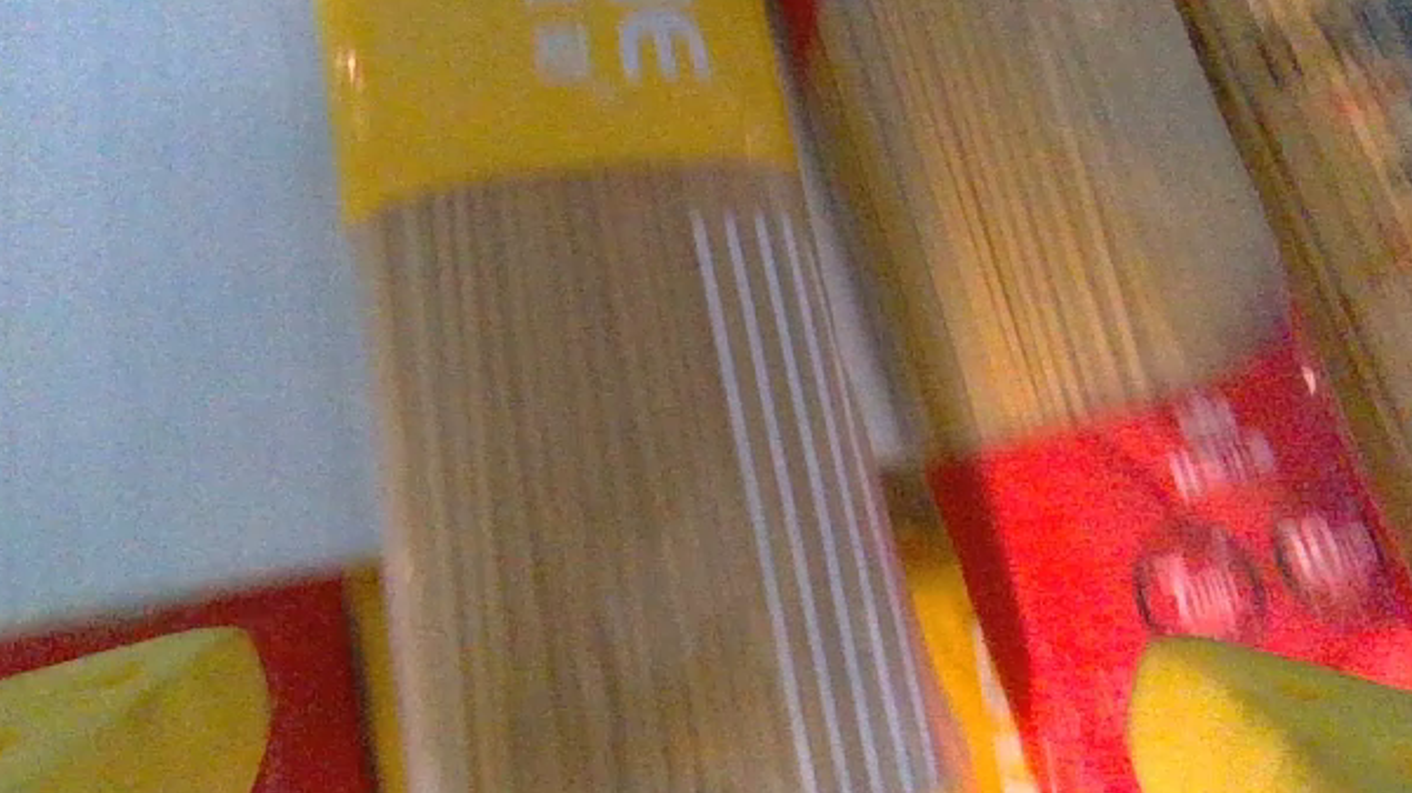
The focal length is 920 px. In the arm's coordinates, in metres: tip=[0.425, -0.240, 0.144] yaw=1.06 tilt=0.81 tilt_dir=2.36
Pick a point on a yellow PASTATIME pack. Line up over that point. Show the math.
Yellow PASTATIME pack: at (542, 3)
Going straight down, the gripper lands at: (617, 671)
Offset right in the image ≈ -0.017 m
Offset up in the image ≈ 0.106 m
Image right, in the arm's axes = (cos(yaw), sin(yaw)) = (cos(1.06), sin(1.06)) = (0.489, 0.872)
Image up, in the arm's axes = (-sin(yaw), cos(yaw)) = (-0.872, 0.489)
Move = offset right × image right + offset up × image up = -0.017 × (0.489, 0.872) + 0.106 × (-0.872, 0.489) = (-0.101, 0.037) m
Goal = tip + move = (0.425, -0.240) + (-0.101, 0.037) = (0.324, -0.203) m
Distance to move = √((-0.101)² + 0.037²) = 0.108 m
Lined up before moving (within 0.02 m)? 0.108 ≥ 0.02, so no
